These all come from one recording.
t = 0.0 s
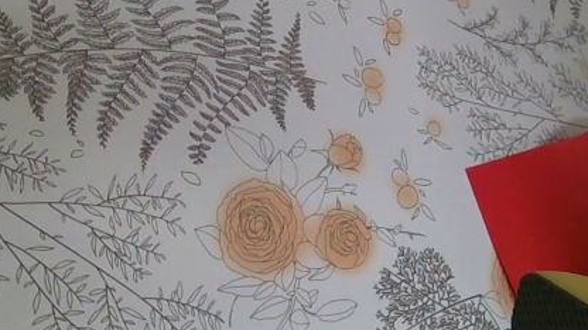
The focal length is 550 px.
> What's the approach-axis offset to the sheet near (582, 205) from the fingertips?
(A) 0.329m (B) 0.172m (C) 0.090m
(B)
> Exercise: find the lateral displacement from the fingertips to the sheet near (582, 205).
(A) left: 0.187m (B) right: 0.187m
(B)
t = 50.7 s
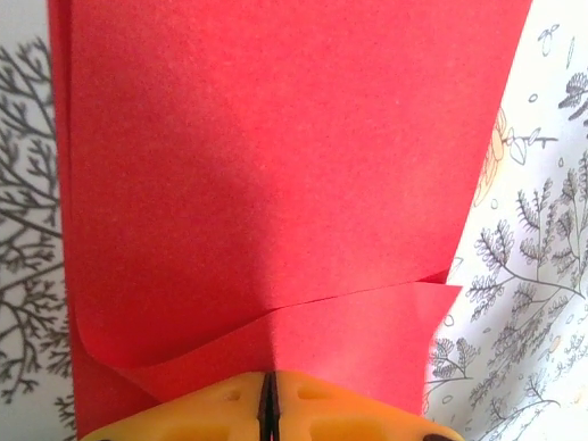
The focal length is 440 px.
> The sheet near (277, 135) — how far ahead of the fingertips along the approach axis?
0.006m
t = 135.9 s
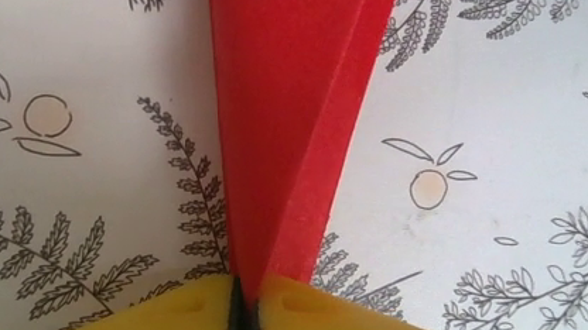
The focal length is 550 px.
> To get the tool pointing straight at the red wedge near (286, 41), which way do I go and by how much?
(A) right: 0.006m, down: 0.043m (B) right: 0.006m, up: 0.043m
(B)
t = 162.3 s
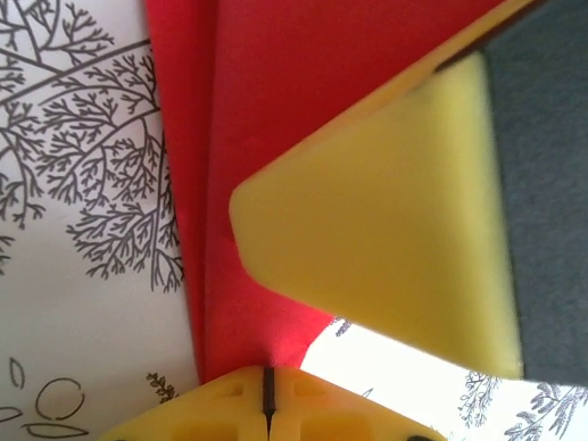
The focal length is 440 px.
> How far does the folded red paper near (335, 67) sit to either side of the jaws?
right: 0.013m
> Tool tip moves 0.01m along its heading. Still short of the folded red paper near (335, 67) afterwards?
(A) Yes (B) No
(A)
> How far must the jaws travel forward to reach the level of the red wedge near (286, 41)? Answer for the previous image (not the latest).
0.009m
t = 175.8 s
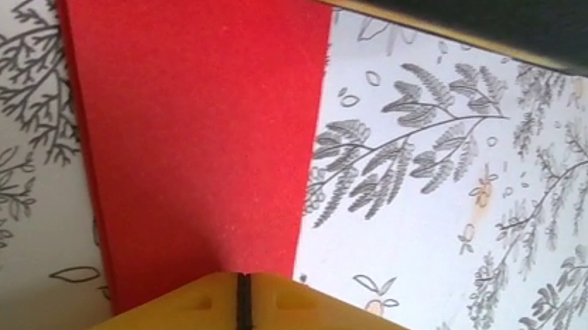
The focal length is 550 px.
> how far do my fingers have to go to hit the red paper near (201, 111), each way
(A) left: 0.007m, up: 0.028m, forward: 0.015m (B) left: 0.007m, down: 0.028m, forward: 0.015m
(A)
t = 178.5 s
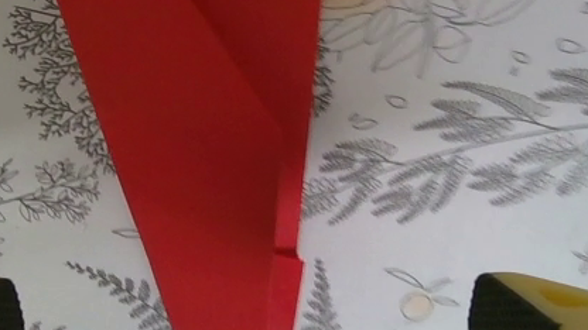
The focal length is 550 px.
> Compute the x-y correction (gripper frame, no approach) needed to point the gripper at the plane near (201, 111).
left: 0.010m, up: 0.008m
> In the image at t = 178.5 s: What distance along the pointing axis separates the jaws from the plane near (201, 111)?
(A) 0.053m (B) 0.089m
(A)
